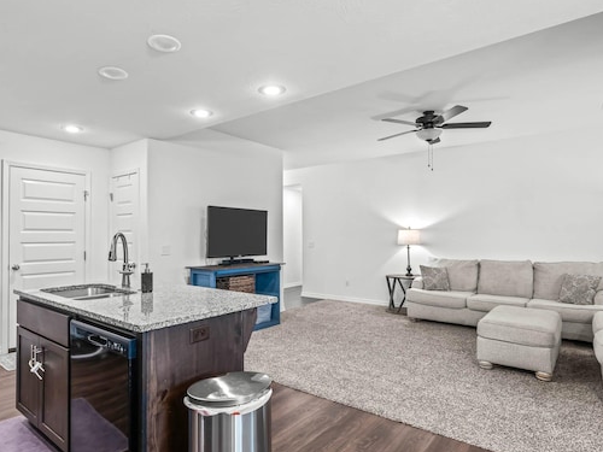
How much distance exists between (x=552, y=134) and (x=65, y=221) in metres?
6.57

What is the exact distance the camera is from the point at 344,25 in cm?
209

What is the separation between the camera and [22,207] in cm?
395

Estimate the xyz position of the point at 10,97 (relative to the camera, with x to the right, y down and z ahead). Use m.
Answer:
(-2.43, -1.08, 2.94)

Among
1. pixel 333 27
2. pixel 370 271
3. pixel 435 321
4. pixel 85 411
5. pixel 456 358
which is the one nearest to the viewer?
pixel 85 411

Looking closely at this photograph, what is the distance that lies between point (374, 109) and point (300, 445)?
131 inches

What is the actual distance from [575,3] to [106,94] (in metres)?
3.09

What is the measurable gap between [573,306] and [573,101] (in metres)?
2.26

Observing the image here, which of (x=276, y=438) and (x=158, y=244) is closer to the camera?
(x=276, y=438)

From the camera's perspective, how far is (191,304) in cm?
195

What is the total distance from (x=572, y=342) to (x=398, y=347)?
2.09 m

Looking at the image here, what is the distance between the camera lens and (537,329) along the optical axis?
11.3 feet

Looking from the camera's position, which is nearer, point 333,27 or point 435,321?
point 333,27

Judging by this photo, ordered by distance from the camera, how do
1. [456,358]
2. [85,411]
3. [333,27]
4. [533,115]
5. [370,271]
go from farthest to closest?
[370,271]
[533,115]
[456,358]
[333,27]
[85,411]

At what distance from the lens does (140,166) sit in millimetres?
4344

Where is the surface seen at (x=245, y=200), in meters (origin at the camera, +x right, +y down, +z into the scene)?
(-0.84, -0.37, 5.46)

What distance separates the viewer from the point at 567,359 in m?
4.00

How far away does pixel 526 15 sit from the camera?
2.04 metres

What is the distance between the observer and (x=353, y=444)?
2.31m

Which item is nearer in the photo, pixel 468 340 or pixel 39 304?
pixel 39 304

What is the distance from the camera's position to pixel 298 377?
3.31 metres

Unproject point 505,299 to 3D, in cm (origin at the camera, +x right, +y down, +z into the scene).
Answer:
(257, 94, 499)

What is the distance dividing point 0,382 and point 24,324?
4.30ft
